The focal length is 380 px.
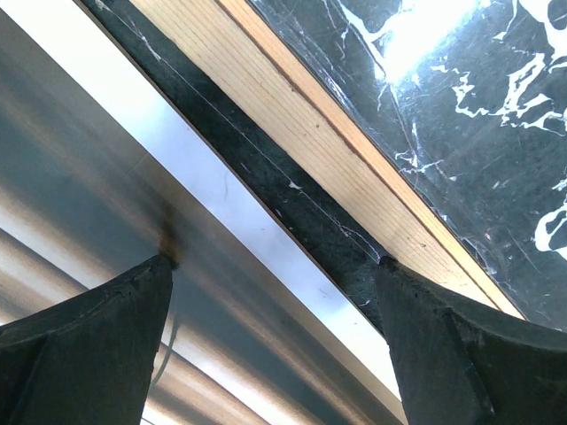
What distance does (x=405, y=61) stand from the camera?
121 mm

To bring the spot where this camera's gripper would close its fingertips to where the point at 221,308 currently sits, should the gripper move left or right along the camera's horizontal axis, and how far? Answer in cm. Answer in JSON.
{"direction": "left", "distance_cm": 2.2}

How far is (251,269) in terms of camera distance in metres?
0.156

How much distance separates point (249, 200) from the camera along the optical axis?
13.9 centimetres

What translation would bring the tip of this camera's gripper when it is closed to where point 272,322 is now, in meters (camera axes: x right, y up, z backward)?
(0.000, -0.030, -0.023)

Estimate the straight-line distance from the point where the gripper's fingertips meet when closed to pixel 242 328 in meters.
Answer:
0.043

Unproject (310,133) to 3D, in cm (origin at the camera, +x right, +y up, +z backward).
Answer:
(0.9, 2.7, -13.1)

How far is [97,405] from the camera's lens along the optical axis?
87 mm

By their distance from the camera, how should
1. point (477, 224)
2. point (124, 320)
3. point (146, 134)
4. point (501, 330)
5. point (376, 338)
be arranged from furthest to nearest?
point (376, 338) → point (477, 224) → point (146, 134) → point (124, 320) → point (501, 330)

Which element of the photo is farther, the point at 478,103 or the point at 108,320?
the point at 478,103

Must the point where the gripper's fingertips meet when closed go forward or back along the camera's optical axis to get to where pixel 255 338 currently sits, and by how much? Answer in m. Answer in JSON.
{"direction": "forward", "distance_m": 0.027}

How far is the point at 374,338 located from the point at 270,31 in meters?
0.140

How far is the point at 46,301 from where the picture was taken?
0.157 m

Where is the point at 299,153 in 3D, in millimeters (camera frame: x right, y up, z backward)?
(6, 21, -134)

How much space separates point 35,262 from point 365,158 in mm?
132

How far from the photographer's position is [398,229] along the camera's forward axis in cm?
15.3

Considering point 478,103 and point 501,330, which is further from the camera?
point 478,103

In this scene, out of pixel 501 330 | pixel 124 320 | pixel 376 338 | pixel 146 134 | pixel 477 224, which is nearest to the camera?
pixel 501 330

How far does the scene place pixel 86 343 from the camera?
0.268ft

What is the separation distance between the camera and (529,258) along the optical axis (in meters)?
0.165

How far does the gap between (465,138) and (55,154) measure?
0.141 meters

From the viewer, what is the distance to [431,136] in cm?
13.4

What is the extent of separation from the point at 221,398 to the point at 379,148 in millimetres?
150

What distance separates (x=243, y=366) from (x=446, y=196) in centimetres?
12.1

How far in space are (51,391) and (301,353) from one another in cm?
13.0

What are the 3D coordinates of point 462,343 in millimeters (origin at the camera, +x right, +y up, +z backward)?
(37, -27, -80)

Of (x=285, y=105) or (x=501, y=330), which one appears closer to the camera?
(x=501, y=330)
